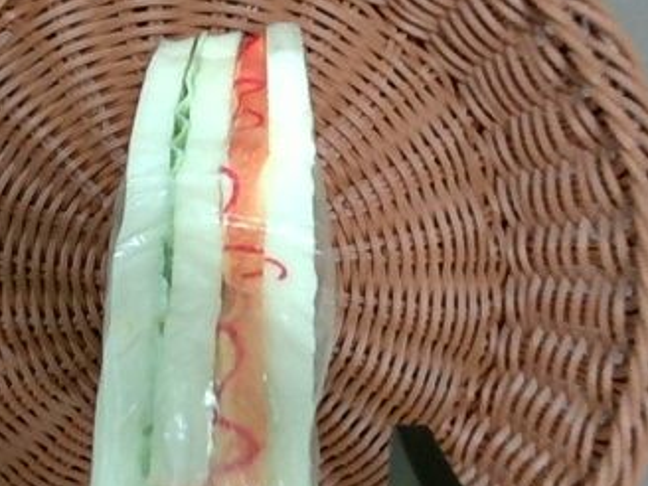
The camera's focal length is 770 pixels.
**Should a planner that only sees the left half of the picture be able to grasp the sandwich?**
yes

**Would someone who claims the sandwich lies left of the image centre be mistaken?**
no

